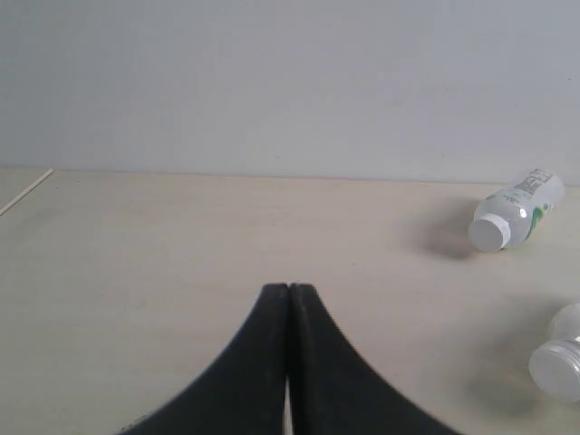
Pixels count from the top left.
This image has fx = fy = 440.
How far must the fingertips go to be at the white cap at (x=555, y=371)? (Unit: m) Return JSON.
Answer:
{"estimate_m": 0.297}
